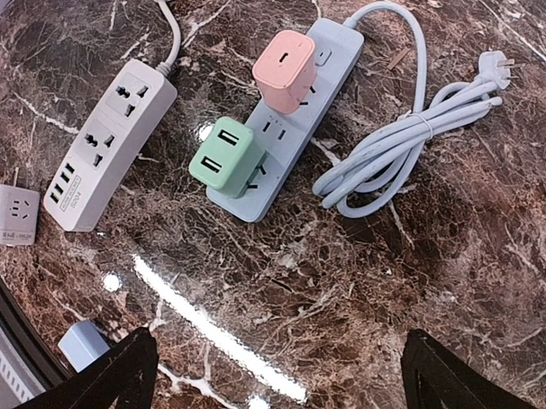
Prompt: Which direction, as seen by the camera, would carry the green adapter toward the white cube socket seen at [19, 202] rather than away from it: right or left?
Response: left

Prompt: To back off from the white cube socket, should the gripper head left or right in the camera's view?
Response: right

